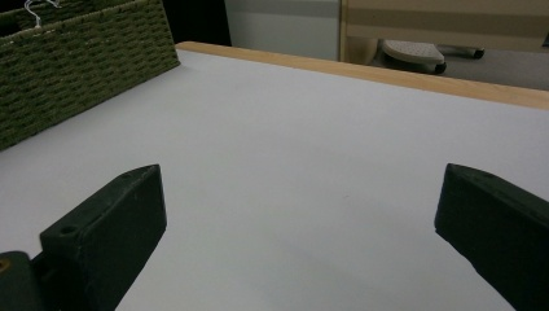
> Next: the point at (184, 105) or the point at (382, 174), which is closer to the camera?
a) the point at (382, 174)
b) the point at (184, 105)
a
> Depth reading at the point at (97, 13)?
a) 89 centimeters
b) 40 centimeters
b
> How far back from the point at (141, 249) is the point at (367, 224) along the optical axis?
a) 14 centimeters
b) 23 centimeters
a
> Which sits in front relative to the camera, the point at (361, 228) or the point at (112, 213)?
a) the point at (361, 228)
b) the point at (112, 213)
b
